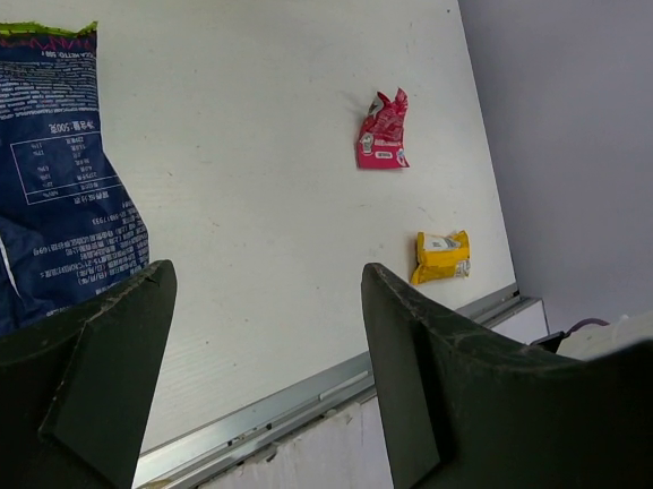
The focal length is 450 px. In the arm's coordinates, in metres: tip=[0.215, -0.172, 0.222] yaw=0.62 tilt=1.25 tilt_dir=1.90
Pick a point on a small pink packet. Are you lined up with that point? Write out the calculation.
Small pink packet: at (379, 146)
Spot straight below the gripper: (75, 304)
Error right in the image ≈ 0.313 m
Error up in the image ≈ 0.201 m
Image right, in the arm's axes = (cos(yaw), sin(yaw)) = (cos(0.62), sin(0.62)) = (0.814, 0.581)
Image up, in the arm's axes = (-sin(yaw), cos(yaw)) = (-0.581, 0.814)
Move = error right × image right + error up × image up = 0.313 × (0.814, 0.581) + 0.201 × (-0.581, 0.814) = (0.138, 0.345) m
Target = tip + move = (0.215, -0.172) + (0.138, 0.345) = (0.353, 0.173) m
Distance to move = √(0.138² + 0.345²) = 0.372 m
Lined up (within 0.02 m)? 0.372 ≥ 0.02, so no
